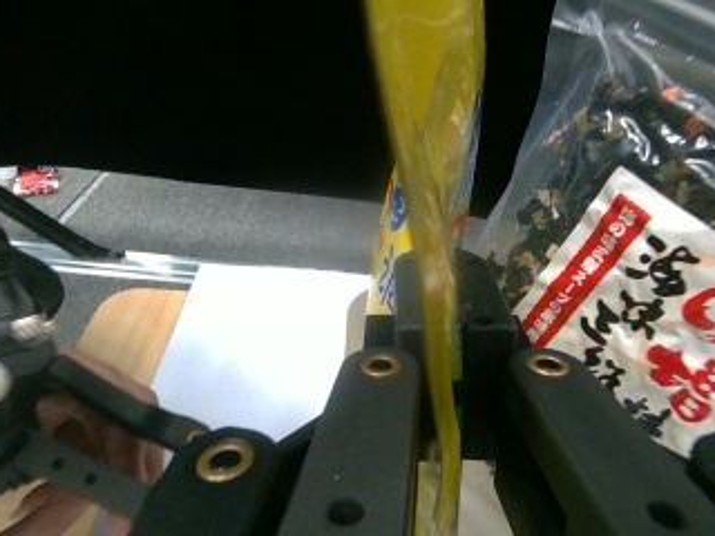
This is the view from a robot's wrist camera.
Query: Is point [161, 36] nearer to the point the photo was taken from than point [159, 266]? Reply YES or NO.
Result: YES
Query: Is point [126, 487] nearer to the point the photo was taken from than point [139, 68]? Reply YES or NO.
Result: YES
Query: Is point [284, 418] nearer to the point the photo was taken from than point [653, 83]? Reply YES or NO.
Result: NO
